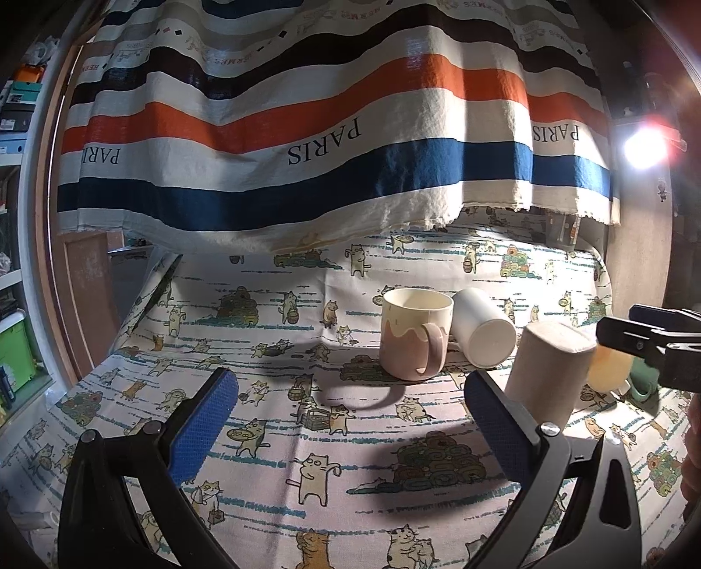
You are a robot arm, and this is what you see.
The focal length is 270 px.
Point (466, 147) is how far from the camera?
34.8 cm
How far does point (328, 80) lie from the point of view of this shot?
32.2 cm
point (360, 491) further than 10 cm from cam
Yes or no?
Yes
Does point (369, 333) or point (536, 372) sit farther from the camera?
Point (369, 333)
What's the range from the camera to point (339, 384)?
28.7 cm
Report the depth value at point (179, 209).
31.2 cm
